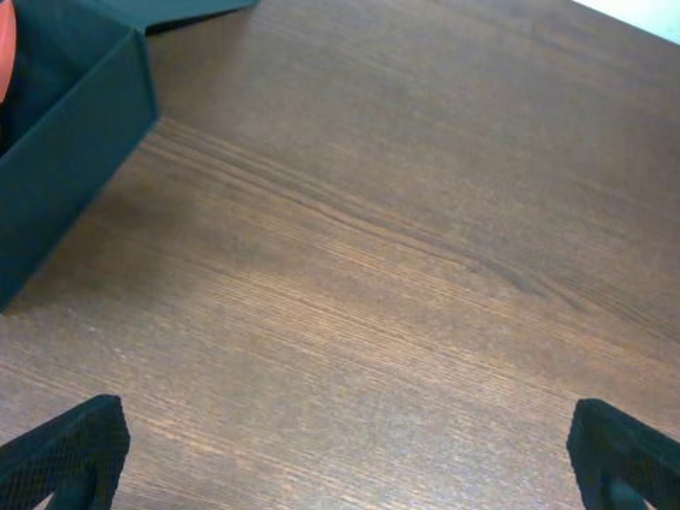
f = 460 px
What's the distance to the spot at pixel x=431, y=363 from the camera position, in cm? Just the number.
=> 32.3
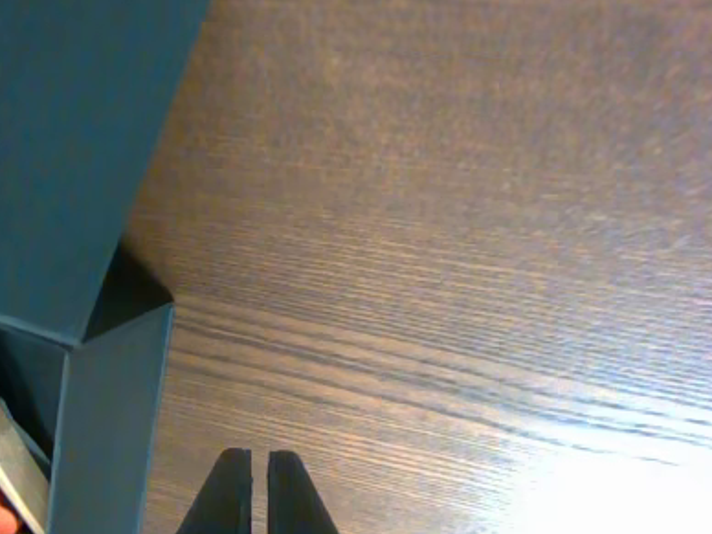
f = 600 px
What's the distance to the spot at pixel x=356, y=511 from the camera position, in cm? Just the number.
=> 27.9
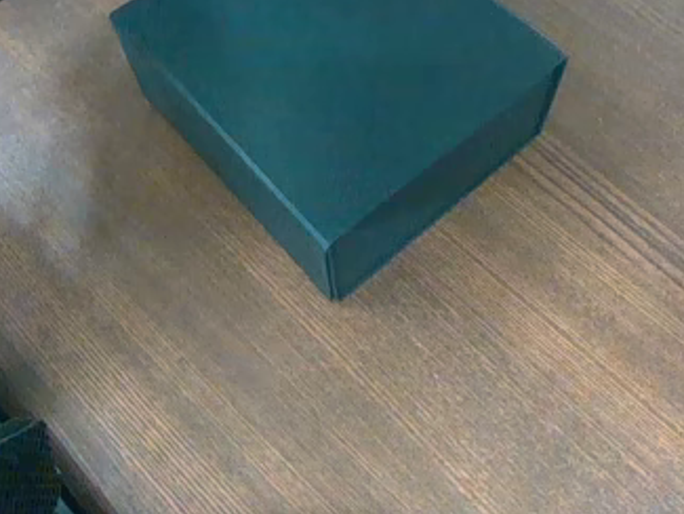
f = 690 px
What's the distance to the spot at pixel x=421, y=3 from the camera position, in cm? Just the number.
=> 39.9
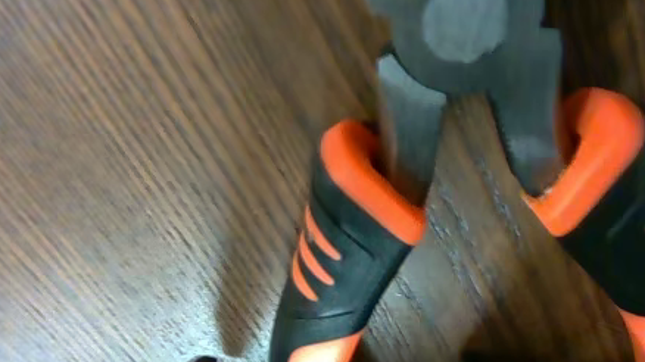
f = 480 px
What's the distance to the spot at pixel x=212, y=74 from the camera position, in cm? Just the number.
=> 7.3
